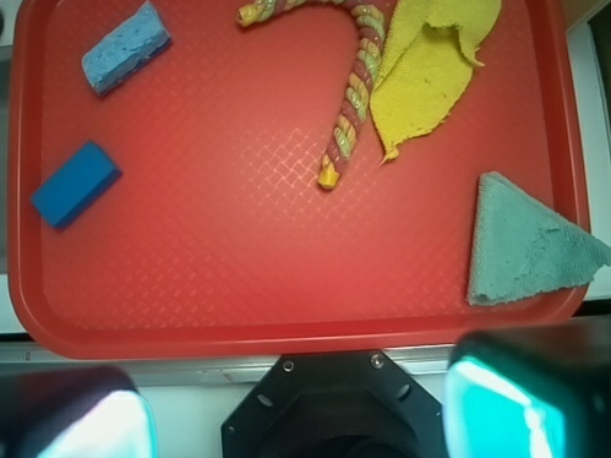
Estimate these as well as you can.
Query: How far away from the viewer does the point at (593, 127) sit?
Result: 31.2 centimeters
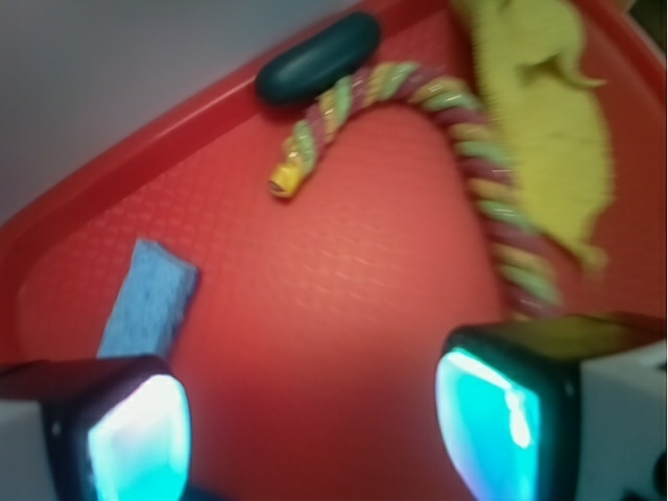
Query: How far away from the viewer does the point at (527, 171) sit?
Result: 15.8 centimeters
